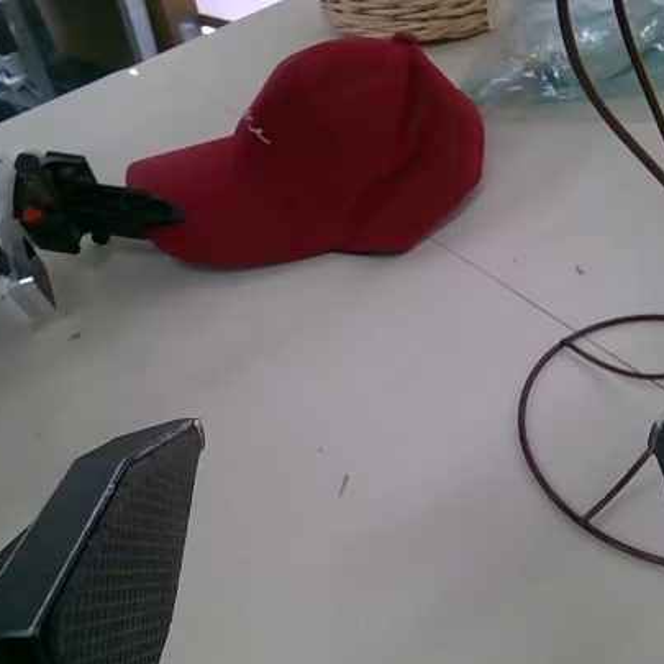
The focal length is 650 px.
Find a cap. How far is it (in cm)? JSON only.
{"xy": [354, 151], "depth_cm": 42.6}
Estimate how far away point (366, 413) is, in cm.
35.6
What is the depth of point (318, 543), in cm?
30.7
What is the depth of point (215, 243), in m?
0.451
